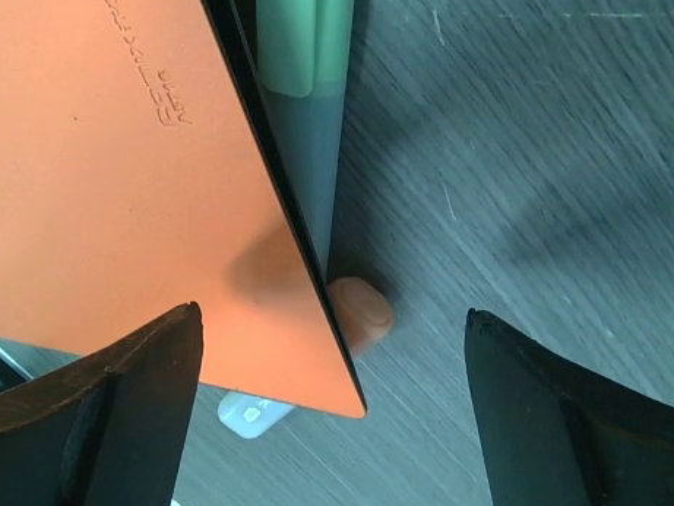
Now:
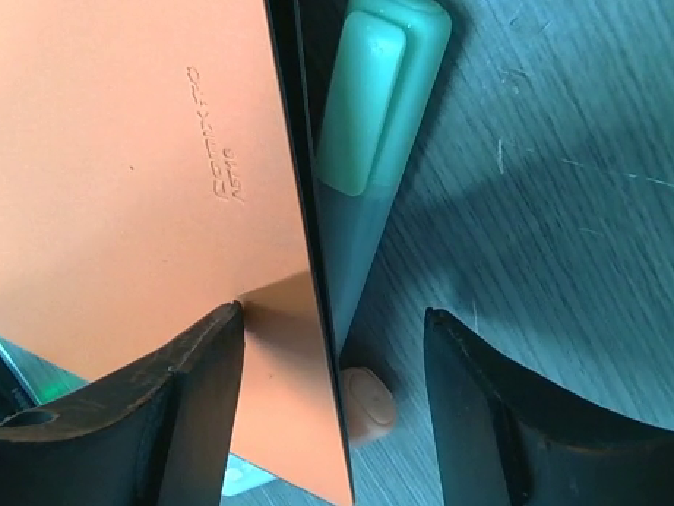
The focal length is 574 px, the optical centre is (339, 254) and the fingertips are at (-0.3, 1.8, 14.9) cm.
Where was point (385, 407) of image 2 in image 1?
[379, 307]
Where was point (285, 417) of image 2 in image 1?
[286, 336]
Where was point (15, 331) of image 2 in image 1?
[10, 325]
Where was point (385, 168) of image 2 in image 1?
[328, 63]
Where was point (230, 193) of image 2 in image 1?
[175, 118]
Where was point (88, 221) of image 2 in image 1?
[51, 187]
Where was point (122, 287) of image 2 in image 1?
[100, 247]
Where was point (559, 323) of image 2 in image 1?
[526, 182]
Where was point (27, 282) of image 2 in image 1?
[8, 271]
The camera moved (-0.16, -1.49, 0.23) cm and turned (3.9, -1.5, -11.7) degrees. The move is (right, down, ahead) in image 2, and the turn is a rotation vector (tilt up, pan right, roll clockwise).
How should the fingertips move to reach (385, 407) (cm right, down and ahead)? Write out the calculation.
Match in image 1: (379, 307)
Lens distortion: small
Without the rotation = (379, 307) rotated by (-3.9, 1.5, 11.7) degrees = (379, 355)
Disparity in y = 355 - 407 = -52 px
Pixels from centre = 355 - 254 = 101 px
Depth = (focal length · move down - pixels from centre · move ahead) / disparity = (574 · (-1.49) - 101 · 0.23) / (-52) = (-855.26 - 23.23) / (-52) = -878.49 / (-52) = 16.9 cm
Right of the camera = (x - centre x) · depth / focal length = (385 - 339) · 16.9 / 574 = 1.4 cm
Down from the camera = (y - centre y) · depth / focal length = (407 - 254) · 16.9 / 574 = 4.5 cm
Offset = (right, down, depth) - fingertips = (1.4, 4.5, 16.9) - (-0.3, 1.8, 14.9) = (1.7, 2.7, 2.0) cm
Between the fingers? no
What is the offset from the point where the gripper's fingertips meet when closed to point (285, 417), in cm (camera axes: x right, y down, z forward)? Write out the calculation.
Match in image 1: (286, 336)
Lens distortion: small
Without the rotation = (286, 336) rotated by (-3.9, 1.5, 11.7) degrees = (281, 365)
Disparity in y = 365 - 417 = -52 px
Pixels from centre = 365 - 254 = 111 px
Depth = (focal length · move down - pixels from centre · move ahead) / disparity = (574 · (-1.49) - 111 · 0.23) / (-52) = (-855.26 - 25.53) / (-52) = -880.79 / (-52) = 16.9 cm
Right of the camera = (x - centre x) · depth / focal length = (285 - 339) · 16.9 / 574 = -1.6 cm
Down from the camera = (y - centre y) · depth / focal length = (417 - 254) · 16.9 / 574 = 4.8 cm
Offset = (right, down, depth) - fingertips = (-1.6, 4.8, 16.9) - (-0.3, 1.8, 14.9) = (-1.3, 3.0, 2.0) cm
Between the fingers? no
